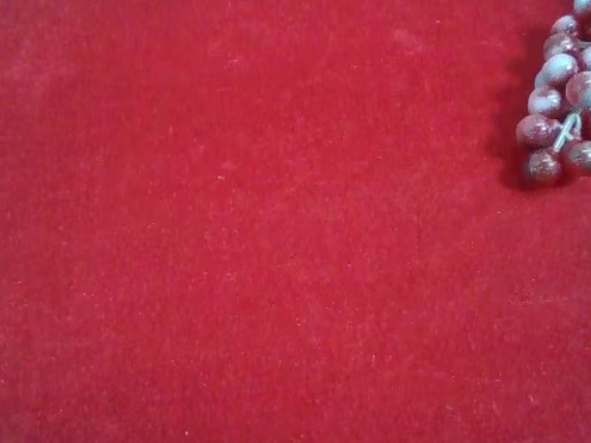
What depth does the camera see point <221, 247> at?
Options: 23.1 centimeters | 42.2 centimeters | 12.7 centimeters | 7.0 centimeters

42.2 centimeters

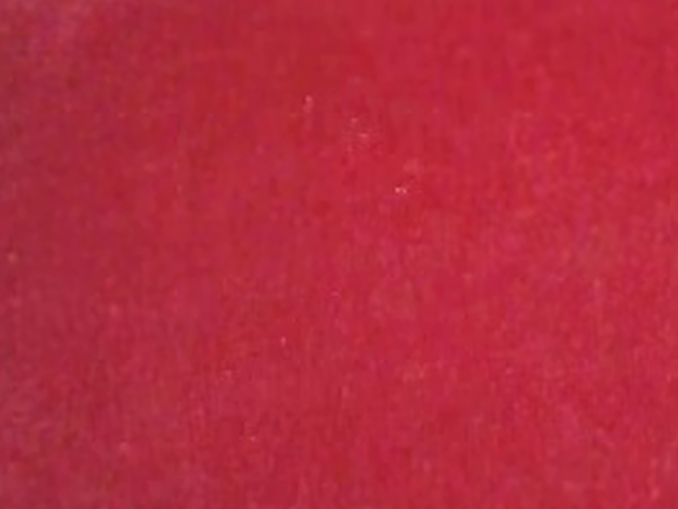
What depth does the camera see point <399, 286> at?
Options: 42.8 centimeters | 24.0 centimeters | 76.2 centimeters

42.8 centimeters

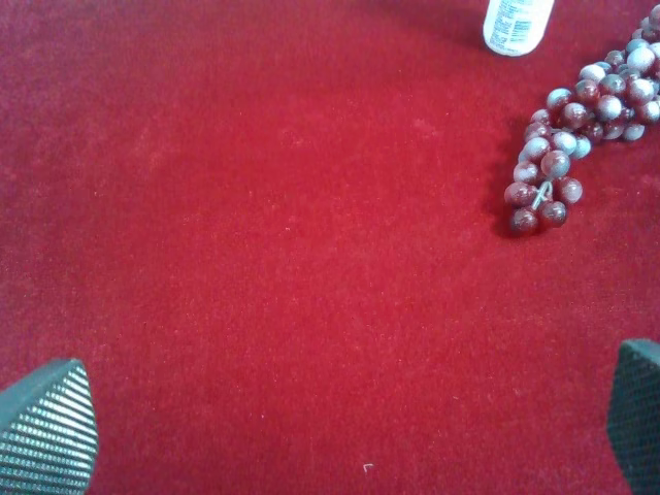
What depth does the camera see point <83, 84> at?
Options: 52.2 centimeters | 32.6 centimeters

52.2 centimeters

